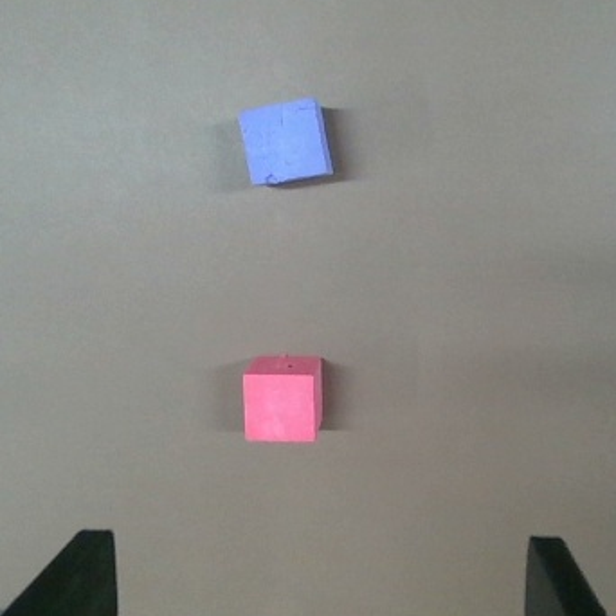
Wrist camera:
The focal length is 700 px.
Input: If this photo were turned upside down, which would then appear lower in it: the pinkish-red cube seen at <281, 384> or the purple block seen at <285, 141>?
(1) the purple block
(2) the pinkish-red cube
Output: (1) the purple block
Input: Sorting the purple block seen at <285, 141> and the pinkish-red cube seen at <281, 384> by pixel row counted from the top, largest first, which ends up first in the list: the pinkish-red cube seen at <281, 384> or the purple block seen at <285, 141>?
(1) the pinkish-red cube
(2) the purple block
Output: (1) the pinkish-red cube
